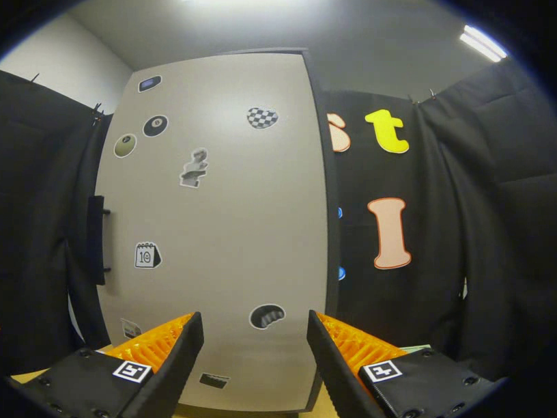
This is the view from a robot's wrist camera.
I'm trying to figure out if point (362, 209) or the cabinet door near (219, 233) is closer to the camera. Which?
the cabinet door near (219, 233)
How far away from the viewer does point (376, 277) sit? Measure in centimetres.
77.1 cm
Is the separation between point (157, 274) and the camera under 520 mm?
yes
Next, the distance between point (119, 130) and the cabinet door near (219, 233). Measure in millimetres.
256 mm
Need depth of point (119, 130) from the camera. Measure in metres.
0.255 m
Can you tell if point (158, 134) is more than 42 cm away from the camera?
no
